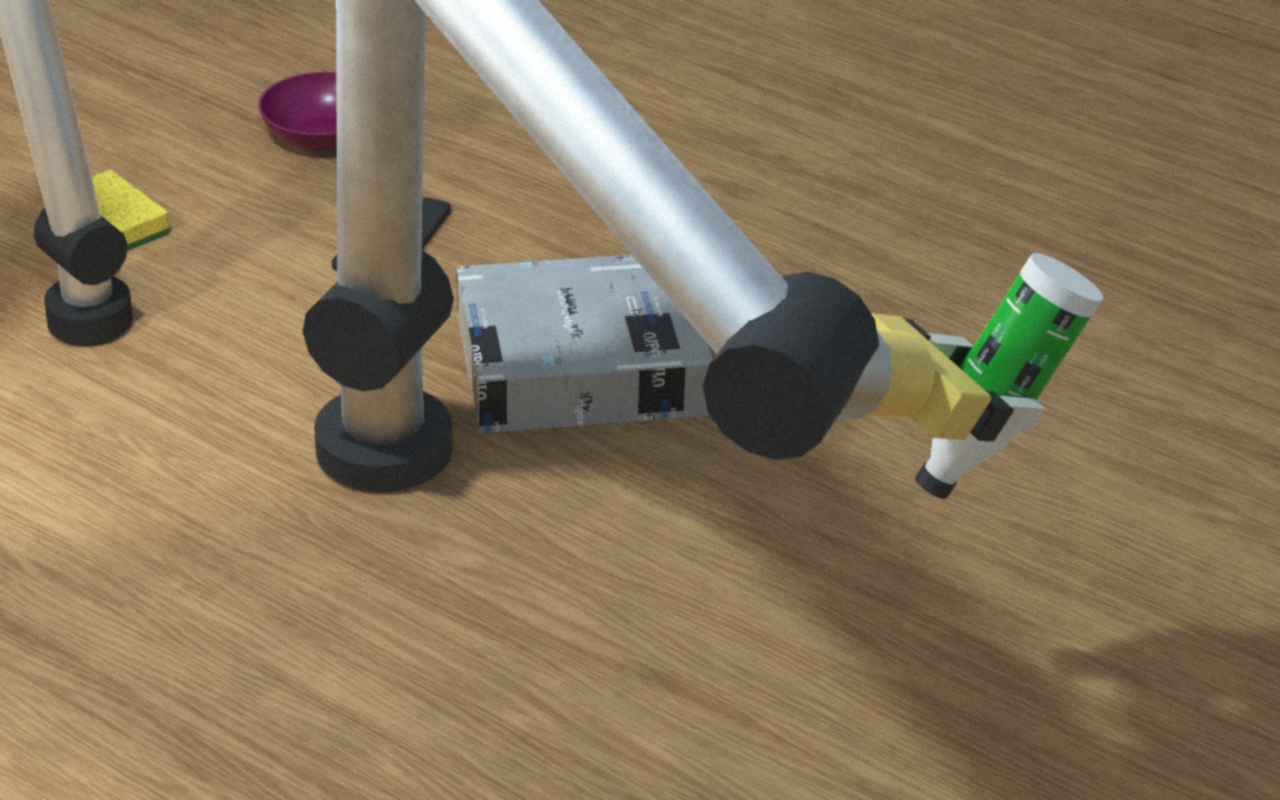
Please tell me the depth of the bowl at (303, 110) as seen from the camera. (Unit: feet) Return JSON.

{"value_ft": 9.3}

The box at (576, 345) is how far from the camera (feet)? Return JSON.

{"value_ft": 7.9}

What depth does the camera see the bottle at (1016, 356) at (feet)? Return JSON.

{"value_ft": 6.6}

